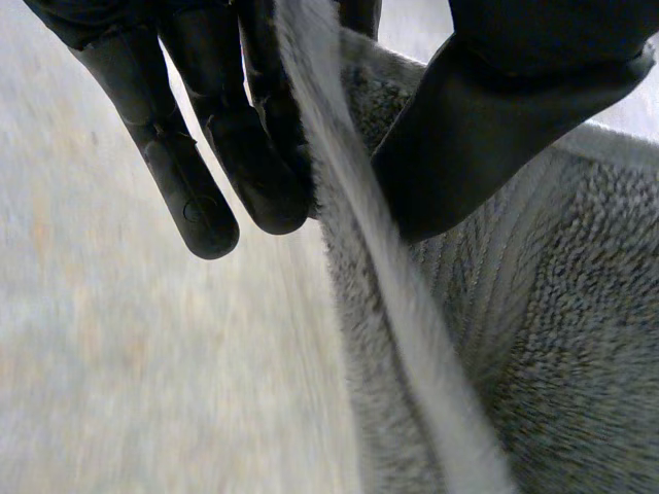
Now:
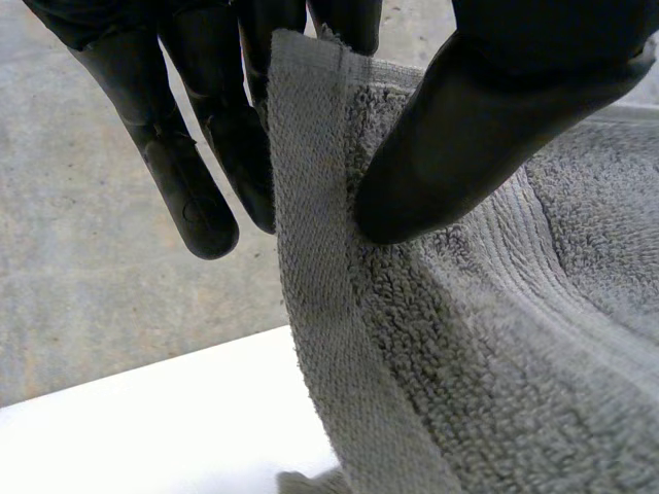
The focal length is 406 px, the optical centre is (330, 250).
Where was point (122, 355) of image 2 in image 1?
out of view
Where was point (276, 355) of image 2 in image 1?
out of view
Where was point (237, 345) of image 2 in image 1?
out of view
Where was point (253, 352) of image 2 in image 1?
out of view
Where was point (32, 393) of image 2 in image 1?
out of view
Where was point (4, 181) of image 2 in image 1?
out of view
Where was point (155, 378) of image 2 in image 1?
out of view
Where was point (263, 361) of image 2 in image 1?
out of view
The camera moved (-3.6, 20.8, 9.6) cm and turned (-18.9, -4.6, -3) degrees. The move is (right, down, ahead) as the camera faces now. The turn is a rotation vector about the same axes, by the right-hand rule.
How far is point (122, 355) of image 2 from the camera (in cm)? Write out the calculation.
Same point in image 1: out of view, so can't triangulate
Depth by eye: about 46.8 cm
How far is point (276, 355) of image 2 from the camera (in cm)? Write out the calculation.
Same point in image 1: out of view, so can't triangulate
Depth by eye: about 42.4 cm
